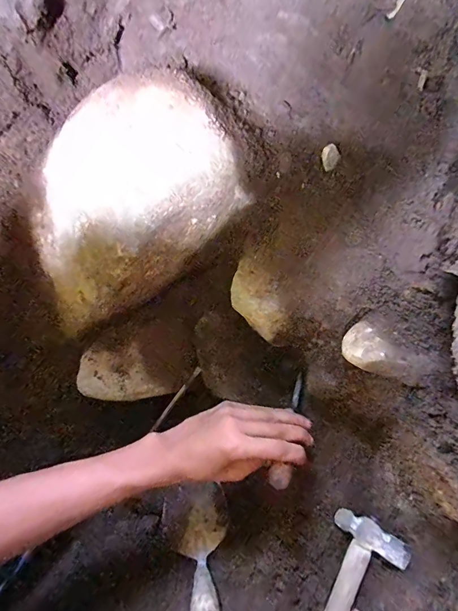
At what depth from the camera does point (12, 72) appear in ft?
1.364

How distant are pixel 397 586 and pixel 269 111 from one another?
0.565 meters

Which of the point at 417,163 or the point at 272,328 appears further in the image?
the point at 272,328

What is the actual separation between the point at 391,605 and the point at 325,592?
6.9 centimetres

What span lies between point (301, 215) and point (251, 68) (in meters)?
0.198

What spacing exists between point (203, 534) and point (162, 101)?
53.9cm

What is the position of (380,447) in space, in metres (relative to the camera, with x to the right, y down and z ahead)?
(0.181, 0.169, 0.424)

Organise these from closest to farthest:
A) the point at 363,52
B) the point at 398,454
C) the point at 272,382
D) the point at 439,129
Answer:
the point at 439,129 < the point at 363,52 < the point at 398,454 < the point at 272,382

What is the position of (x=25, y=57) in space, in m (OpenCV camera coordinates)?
(-0.235, -0.285, 0.409)

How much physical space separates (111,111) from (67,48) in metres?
0.130

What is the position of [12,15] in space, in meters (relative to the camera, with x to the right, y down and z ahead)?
(-0.229, -0.307, 0.376)

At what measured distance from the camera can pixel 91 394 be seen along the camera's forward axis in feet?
1.511

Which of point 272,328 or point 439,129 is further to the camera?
point 272,328

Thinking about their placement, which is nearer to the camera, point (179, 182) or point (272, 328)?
point (179, 182)

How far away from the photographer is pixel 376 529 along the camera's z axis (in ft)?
1.278

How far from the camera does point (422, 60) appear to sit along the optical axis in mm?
320

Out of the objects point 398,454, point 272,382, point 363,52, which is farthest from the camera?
point 272,382

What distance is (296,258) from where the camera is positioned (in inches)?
16.38

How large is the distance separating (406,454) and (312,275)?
9.27 inches

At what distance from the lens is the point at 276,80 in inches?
17.70

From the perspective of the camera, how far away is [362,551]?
1.252 ft

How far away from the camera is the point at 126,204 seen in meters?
0.377

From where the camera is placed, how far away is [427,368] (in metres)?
0.336
